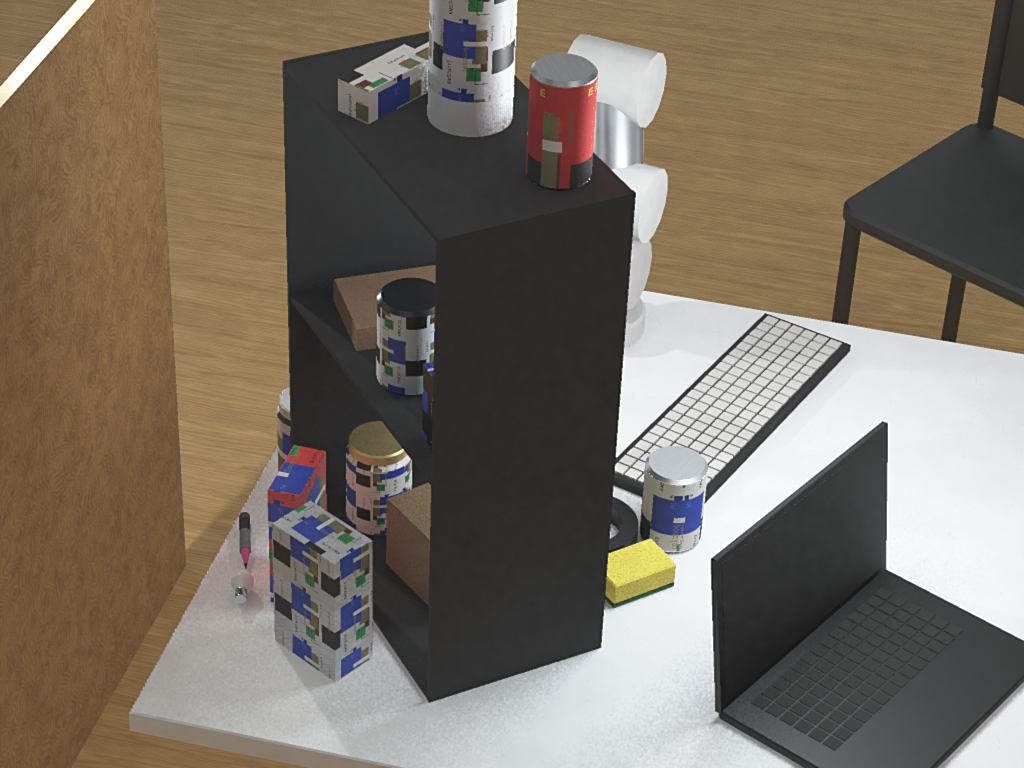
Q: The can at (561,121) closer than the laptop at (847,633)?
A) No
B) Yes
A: B) Yes
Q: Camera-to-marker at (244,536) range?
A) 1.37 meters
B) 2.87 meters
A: B) 2.87 meters
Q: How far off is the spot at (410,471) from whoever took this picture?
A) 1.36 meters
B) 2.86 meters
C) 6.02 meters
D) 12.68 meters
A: B) 2.86 meters
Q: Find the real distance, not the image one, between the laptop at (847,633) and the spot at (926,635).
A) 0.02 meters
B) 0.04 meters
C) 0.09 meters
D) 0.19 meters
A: C) 0.09 meters
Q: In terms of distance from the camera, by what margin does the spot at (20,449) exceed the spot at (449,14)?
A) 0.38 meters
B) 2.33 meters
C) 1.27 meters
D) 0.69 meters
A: D) 0.69 meters
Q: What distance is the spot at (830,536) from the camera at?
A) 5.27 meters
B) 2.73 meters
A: B) 2.73 meters
